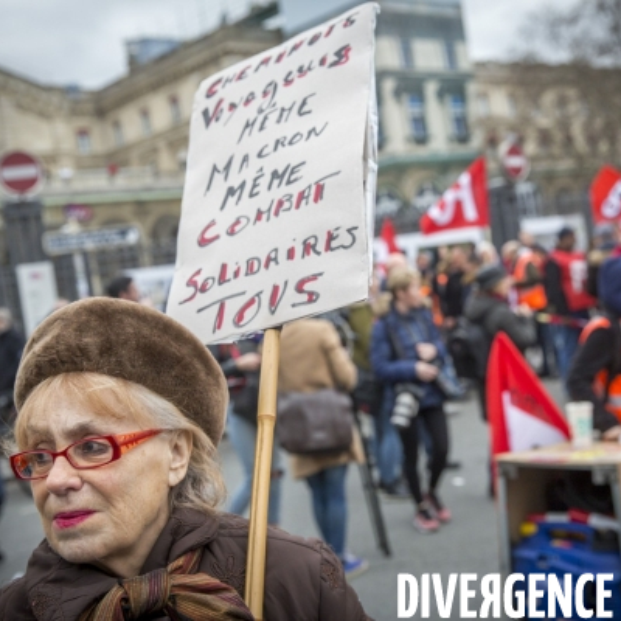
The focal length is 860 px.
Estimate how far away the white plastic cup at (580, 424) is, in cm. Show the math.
Endpoints: (579, 401), (579, 447)
Physical size ≈ 19.7 cm
Apparent size = 447 − 401 = 46 px
Depth = focal length × physical size ÷ apparent size = 860 × 19.7 ÷ 46 = 368.3 cm
